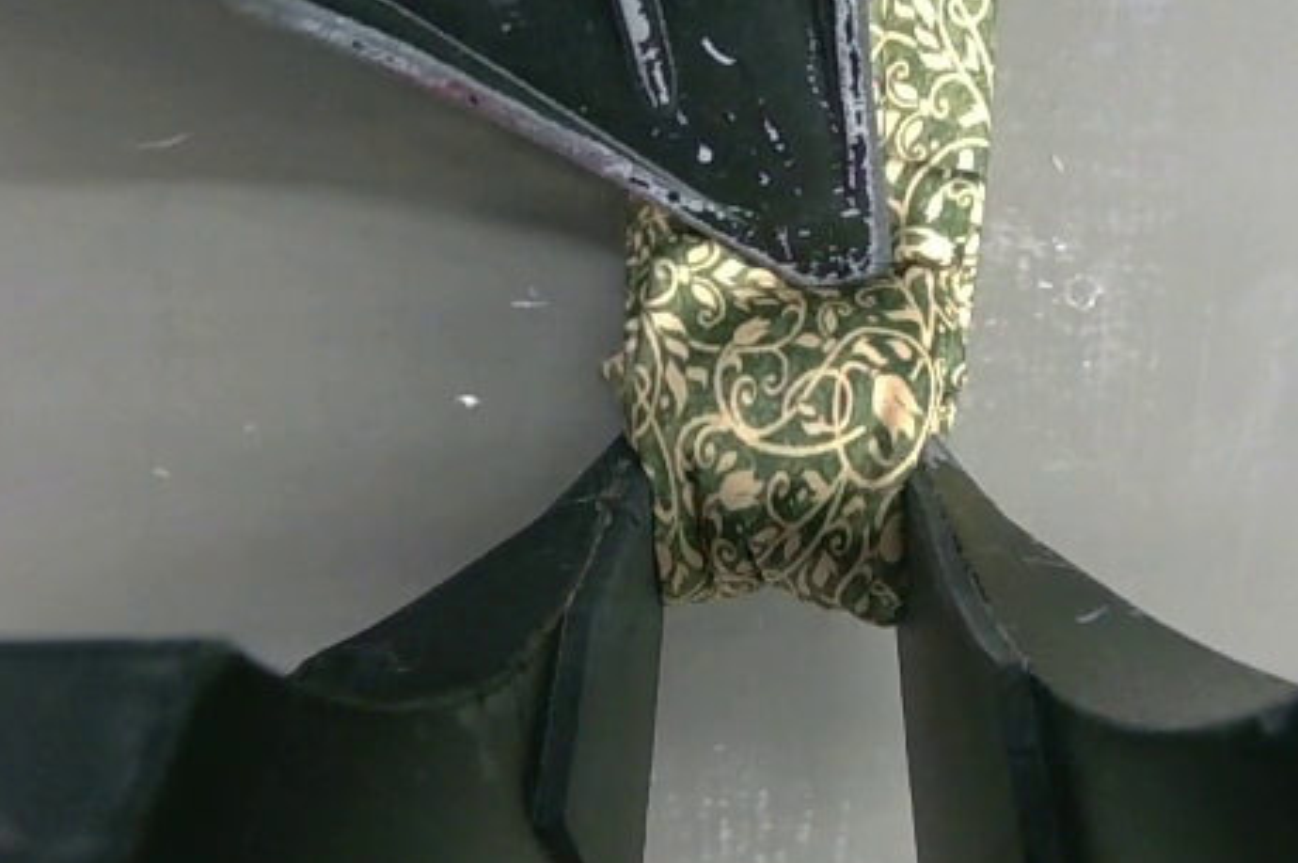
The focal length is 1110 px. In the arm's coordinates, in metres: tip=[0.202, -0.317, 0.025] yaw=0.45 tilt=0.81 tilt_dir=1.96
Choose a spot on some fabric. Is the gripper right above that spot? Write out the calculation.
Fabric: at (780, 404)
Going straight down, the gripper lands at: (780, 456)
Error right in the image ≈ -0.001 m
Error up in the image ≈ 0.010 m
Image right, in the arm's axes = (cos(yaw), sin(yaw)) = (cos(0.45), sin(0.45)) = (0.900, 0.435)
Image up, in the arm's axes = (-sin(yaw), cos(yaw)) = (-0.435, 0.900)
Move = error right × image right + error up × image up = -0.001 × (0.900, 0.435) + 0.010 × (-0.435, 0.900) = (-0.005, 0.009) m
New position = tip + move = (0.202, -0.317) + (-0.005, 0.009) = (0.197, -0.308) m
Distance to move = √((-0.005)² + 0.009²) = 0.010 m
Lined up (within 0.02 m)? 0.010 < 0.02, so yes
